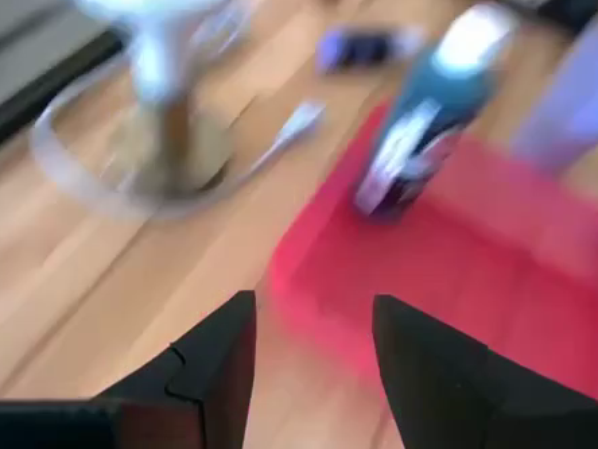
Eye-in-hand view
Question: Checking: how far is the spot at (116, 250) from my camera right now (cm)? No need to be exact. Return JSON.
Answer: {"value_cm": 30}

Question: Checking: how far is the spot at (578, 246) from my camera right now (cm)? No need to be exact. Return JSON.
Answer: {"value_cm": 34}

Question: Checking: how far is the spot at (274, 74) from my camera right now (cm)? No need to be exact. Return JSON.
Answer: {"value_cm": 43}

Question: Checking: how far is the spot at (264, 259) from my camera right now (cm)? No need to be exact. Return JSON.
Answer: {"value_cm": 32}

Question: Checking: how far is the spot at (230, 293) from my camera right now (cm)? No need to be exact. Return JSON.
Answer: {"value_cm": 30}

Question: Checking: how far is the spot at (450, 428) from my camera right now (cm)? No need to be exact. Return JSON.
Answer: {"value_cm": 7}

